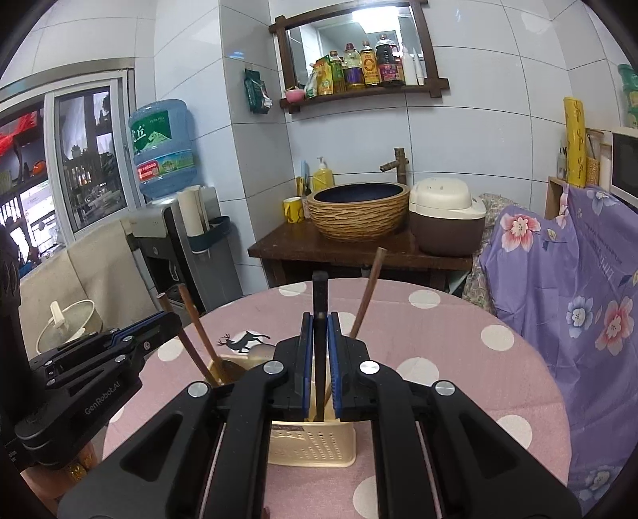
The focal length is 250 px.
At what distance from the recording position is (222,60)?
64.2cm

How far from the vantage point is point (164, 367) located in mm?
389

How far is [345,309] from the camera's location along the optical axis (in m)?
0.51

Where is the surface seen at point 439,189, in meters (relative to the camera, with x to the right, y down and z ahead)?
(0.323, -0.184, 0.590)

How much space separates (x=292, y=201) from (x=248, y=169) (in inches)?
10.23

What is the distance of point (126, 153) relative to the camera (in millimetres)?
783

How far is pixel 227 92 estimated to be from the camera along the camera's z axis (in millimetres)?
709

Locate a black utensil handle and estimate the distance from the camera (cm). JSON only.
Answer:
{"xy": [320, 292], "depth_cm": 11.7}

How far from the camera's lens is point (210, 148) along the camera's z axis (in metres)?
0.84

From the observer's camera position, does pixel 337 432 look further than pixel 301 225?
No

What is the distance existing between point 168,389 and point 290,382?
1.396 ft

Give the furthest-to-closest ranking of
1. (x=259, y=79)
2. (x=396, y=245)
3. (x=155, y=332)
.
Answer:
(x=259, y=79) → (x=396, y=245) → (x=155, y=332)

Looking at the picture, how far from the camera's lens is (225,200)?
3.056 ft

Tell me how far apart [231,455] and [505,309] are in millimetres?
718

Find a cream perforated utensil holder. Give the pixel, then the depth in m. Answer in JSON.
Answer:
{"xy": [311, 443], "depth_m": 0.175}

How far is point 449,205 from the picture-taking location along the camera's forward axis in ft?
1.80

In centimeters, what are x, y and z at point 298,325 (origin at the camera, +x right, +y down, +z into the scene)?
(-4.2, 13.6, 48.1)

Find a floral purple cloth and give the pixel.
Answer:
(566, 280)

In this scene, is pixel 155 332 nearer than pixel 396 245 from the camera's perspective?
Yes

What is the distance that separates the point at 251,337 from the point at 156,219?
0.59 m
